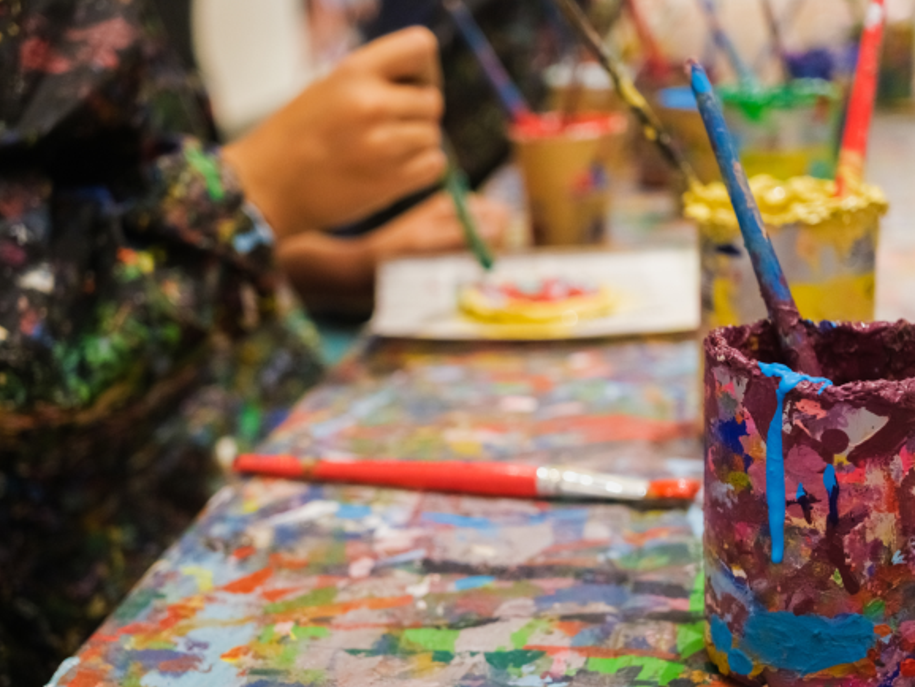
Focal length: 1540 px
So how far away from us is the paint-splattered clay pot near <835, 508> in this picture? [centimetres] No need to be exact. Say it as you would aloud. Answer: forty-six centimetres
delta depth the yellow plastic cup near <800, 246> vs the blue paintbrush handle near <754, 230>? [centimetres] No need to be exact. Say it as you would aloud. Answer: eleven centimetres
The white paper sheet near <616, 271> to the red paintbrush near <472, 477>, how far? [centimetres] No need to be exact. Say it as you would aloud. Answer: thirty-four centimetres
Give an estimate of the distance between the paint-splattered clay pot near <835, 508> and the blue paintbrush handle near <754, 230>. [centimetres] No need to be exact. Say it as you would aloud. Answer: nine centimetres
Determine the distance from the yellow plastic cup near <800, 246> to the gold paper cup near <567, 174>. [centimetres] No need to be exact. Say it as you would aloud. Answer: forty-three centimetres
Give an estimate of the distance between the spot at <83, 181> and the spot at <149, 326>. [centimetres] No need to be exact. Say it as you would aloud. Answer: eight centimetres
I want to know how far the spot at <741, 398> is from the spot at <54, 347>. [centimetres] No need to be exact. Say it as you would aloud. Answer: thirty-two centimetres
